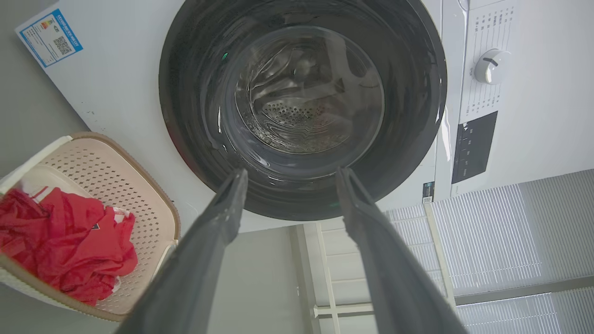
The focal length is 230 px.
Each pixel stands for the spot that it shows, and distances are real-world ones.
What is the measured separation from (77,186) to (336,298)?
195.0 centimetres

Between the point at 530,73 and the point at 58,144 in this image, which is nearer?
the point at 58,144

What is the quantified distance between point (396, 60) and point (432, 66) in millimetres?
55

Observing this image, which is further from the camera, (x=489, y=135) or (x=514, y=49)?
(x=489, y=135)

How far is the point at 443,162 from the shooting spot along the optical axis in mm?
491

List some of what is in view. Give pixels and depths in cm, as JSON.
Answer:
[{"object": "door", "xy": [302, 97], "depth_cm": 47.3}]

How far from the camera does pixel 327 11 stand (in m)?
0.335

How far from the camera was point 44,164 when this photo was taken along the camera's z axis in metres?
0.392

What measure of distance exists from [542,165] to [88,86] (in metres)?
1.014

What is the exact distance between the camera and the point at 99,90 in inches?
16.90

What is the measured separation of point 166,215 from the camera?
520 mm

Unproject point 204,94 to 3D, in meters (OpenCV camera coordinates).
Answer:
(-0.161, -0.119, 0.410)

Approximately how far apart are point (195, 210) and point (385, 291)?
0.624 meters

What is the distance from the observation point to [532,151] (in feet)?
1.632

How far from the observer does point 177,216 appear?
0.521m

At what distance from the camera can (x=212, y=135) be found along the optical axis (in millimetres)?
448

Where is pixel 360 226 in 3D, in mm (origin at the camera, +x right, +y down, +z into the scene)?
(22, 22, 76)

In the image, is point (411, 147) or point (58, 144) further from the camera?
point (411, 147)
